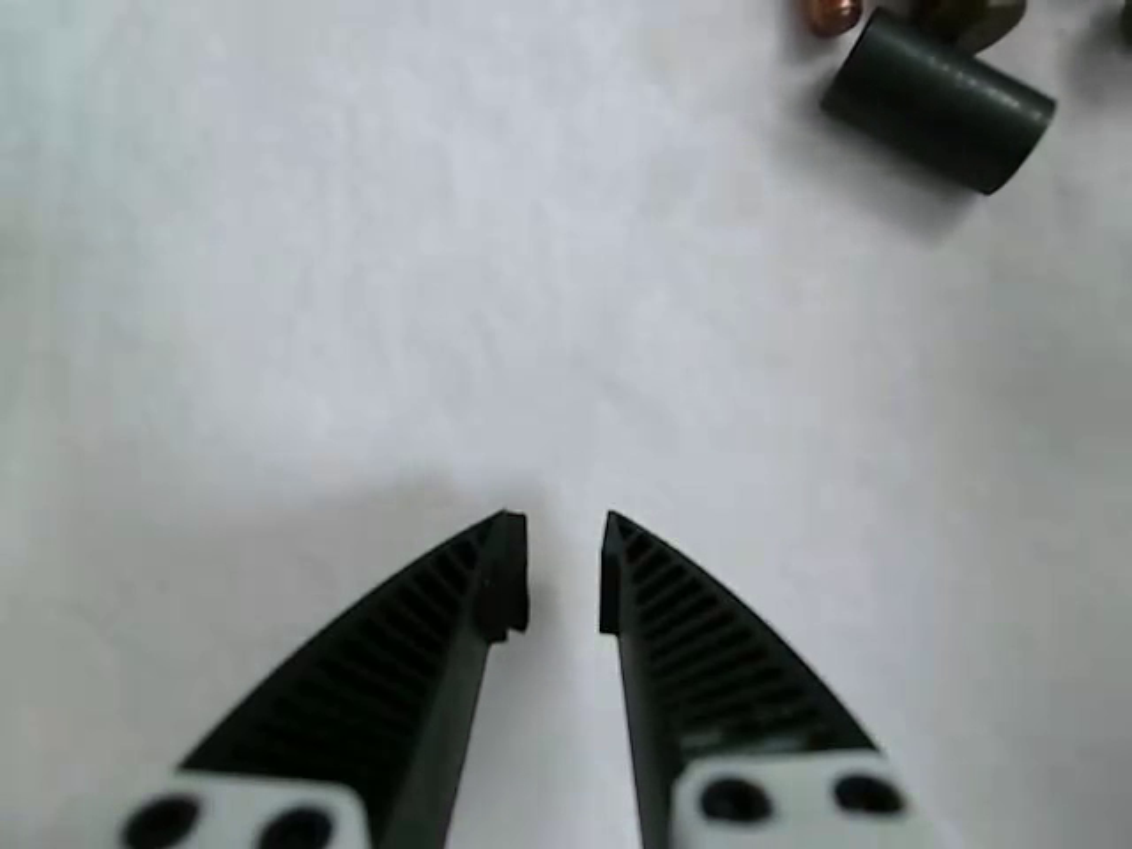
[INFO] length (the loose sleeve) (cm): 3.3
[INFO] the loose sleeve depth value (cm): 13.1
